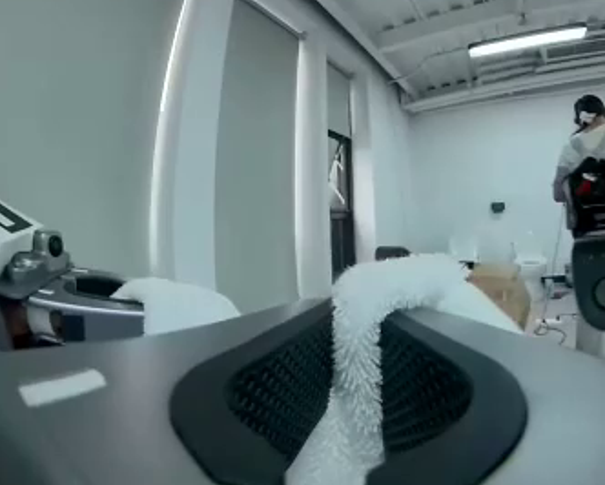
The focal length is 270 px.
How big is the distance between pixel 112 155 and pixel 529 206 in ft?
12.776

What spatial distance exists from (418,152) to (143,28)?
135.79 inches

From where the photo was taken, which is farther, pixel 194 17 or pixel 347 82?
pixel 347 82

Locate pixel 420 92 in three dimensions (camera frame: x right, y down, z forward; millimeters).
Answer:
(1628, -2088, 3202)

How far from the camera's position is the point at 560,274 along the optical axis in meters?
2.466

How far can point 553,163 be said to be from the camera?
2.338 metres

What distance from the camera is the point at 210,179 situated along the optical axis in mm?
1300

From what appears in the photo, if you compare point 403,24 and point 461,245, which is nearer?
point 403,24

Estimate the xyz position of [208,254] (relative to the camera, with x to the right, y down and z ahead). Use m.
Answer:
(-0.441, 0.064, 1.325)

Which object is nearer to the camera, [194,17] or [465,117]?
[194,17]

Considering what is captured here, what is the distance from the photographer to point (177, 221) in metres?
1.198

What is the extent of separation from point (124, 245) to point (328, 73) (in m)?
2.180

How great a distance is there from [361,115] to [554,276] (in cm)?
299.2

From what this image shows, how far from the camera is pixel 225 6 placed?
1177 mm

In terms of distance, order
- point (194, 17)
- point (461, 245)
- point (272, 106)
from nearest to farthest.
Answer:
1. point (194, 17)
2. point (272, 106)
3. point (461, 245)

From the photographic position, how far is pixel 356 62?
2254mm

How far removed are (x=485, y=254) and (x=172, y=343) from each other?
3.760 metres

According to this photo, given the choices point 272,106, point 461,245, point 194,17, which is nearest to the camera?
point 194,17

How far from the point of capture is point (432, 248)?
346.9cm

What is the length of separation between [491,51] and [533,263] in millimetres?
2302

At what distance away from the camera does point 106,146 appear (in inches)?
41.87

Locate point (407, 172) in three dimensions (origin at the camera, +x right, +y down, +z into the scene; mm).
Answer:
(1344, -876, 3264)

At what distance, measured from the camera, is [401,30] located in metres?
1.968
